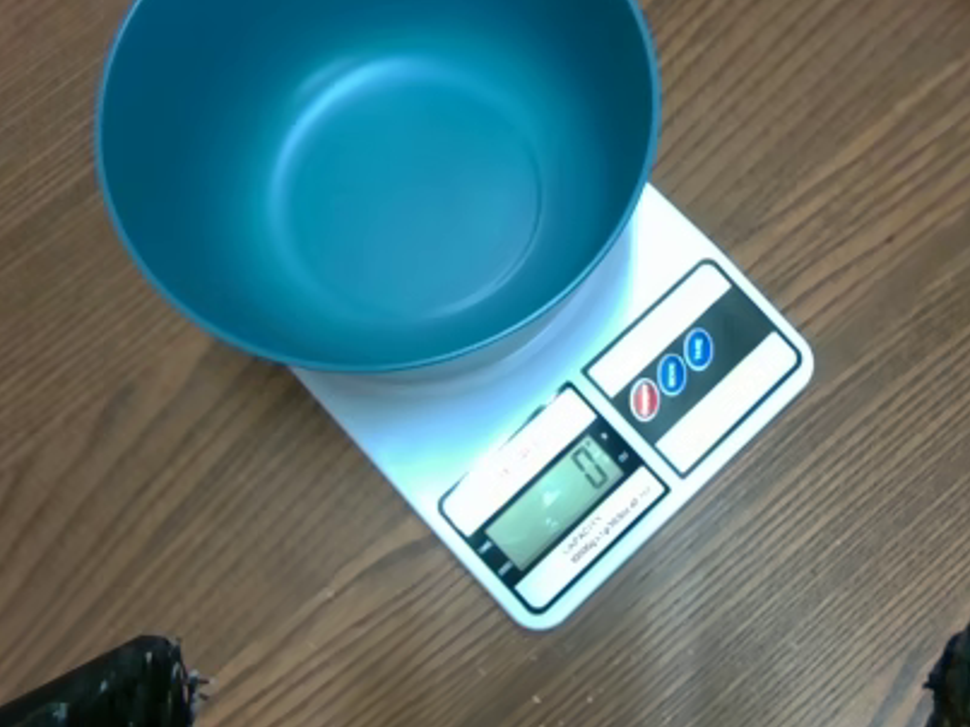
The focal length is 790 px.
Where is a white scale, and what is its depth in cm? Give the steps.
Location: (547, 448)
Edge pixels: (414, 510), (713, 244)
Size in the image = sqrt((713 - 414)**2 + (510 - 244)**2) = 400 px
Physical size ~ 15.2 cm
Distance from the camera = focal length * physical size / size in the image = 790 * 15.2 / 400 = 30.0 cm
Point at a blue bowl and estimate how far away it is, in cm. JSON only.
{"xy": [376, 128], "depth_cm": 29.6}
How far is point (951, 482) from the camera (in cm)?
30.6
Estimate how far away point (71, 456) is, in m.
0.313
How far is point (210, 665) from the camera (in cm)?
29.5
